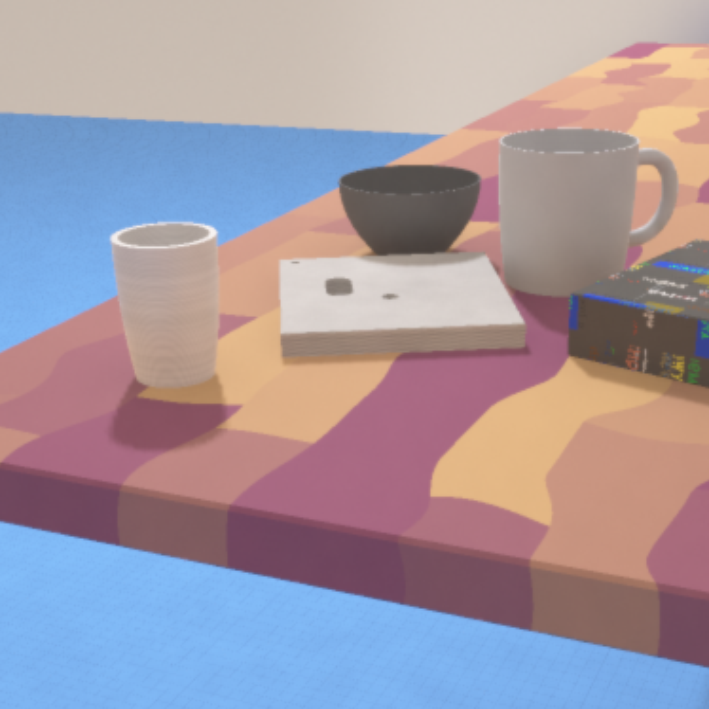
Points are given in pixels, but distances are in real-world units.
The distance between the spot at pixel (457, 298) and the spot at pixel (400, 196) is 11.2 cm.
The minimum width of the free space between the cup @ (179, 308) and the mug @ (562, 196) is 20.1 cm.
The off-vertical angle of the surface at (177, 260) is 1°.
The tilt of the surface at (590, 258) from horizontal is 84°.
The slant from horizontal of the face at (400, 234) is 62°.
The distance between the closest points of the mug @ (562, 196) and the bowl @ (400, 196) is 2.9 cm.
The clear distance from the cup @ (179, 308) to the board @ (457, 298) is 3.5 cm.
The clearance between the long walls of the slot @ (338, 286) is 1.6 cm.
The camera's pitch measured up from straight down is 71°.
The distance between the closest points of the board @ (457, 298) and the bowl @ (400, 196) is 1.5 cm.
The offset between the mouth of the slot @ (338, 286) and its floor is 0.8 cm.
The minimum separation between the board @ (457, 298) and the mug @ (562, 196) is 0.8 cm.
